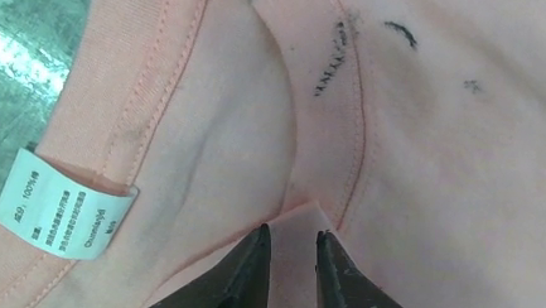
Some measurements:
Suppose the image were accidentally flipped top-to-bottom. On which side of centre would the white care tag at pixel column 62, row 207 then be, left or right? Left.
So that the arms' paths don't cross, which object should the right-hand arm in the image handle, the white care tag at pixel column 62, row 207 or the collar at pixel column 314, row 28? The collar.
